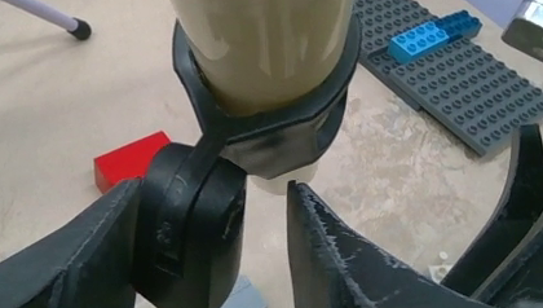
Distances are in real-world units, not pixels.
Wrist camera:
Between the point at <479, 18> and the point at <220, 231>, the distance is 69 centimetres.
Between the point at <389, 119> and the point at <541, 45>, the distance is 31 centimetres.
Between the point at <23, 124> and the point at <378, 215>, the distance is 32 centimetres.
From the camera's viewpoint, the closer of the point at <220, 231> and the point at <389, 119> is the point at <220, 231>.
